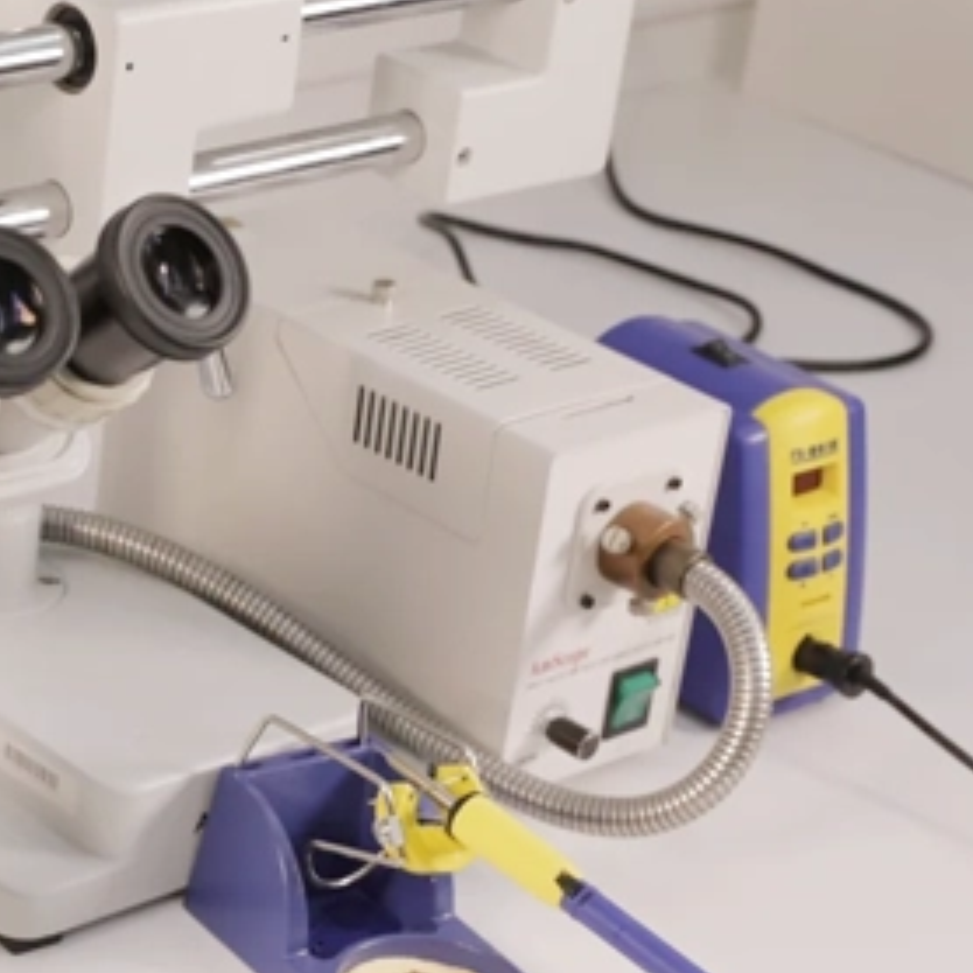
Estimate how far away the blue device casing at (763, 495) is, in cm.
157.3
